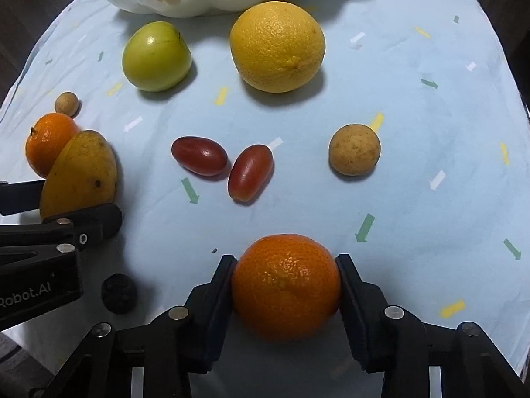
If you nudge a selection box from the green round fruit at x=156, y=60 to the round bright orange mandarin at x=285, y=283 on this image using arrow keys, do you press left or right?
Answer:
Right
On the horizontal interval spanning the centers of the yellow lemon at x=277, y=43 and the green round fruit at x=156, y=60, which end, right or left, is the green round fruit at x=156, y=60 at?
Answer:
Left
With the camera looking straight north, which compass direction, west or east, leads from the round bright orange mandarin at x=285, y=283 toward the mango at x=81, y=179?
Answer:
West
Measuring in pixels up from the bottom edge of the photo, is the mango at x=81, y=179 at a lesser height than the green round fruit at x=156, y=60?
Answer:
Yes
Two boxes are each made to snugly fit one item, the blueberry at x=120, y=295 or the yellow lemon at x=277, y=43. Which box is made for the yellow lemon at x=277, y=43, the smaller box or the bigger box?
Answer:
The bigger box
Imagine a barrier running down the right edge of the frame. Which would be nearer to it sideways, the yellow lemon at x=277, y=43 or the blueberry at x=120, y=295?
Answer:
The yellow lemon
